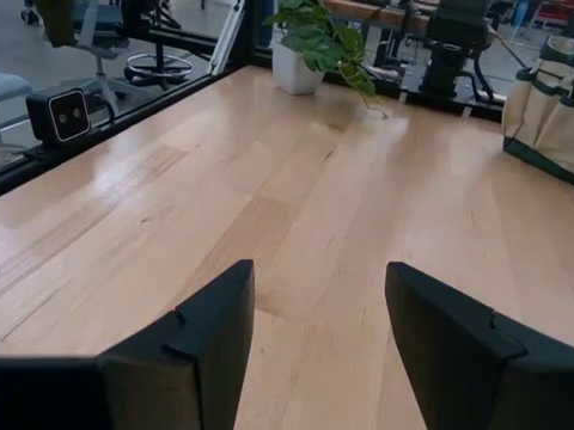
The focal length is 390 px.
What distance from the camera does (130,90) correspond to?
251.4 centimetres

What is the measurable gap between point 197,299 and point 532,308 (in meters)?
0.29

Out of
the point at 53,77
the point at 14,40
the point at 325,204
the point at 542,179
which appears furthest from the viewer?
the point at 14,40

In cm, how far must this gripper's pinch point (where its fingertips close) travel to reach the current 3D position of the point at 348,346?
14.8

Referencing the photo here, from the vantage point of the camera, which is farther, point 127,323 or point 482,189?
point 482,189

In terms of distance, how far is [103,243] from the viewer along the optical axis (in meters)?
0.29

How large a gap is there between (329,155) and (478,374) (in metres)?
0.40

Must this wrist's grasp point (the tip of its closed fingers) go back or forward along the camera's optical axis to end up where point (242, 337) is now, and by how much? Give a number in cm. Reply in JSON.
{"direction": "back", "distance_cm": 2.1}

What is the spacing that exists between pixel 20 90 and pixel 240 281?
0.82 m

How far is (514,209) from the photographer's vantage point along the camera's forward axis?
405 millimetres

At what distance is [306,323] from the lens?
251mm

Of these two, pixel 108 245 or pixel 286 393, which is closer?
pixel 286 393

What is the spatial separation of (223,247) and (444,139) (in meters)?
0.39

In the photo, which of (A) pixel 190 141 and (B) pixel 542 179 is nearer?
(A) pixel 190 141

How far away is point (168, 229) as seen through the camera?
31.0 cm

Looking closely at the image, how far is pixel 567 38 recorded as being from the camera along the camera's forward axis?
48.5cm

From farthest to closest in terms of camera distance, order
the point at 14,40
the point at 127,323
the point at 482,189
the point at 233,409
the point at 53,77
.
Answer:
1. the point at 14,40
2. the point at 53,77
3. the point at 482,189
4. the point at 127,323
5. the point at 233,409

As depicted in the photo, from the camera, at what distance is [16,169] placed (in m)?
0.35

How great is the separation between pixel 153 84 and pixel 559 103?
8.537 feet

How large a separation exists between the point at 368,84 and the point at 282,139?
18.5 centimetres

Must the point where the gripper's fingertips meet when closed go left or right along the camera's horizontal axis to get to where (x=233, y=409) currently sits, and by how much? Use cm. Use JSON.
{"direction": "left", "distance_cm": 2.3}

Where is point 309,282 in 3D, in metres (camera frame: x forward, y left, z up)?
(0.281, -0.016, -0.049)

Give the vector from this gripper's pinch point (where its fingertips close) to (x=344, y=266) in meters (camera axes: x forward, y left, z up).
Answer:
(0.190, -0.034, -0.022)

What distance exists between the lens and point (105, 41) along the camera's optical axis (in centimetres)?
196.8

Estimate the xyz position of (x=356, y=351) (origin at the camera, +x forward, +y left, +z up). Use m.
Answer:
(0.238, -0.043, -0.084)

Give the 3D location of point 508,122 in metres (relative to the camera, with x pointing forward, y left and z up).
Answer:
(0.525, -0.305, 0.127)

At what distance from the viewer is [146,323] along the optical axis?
9.29 inches
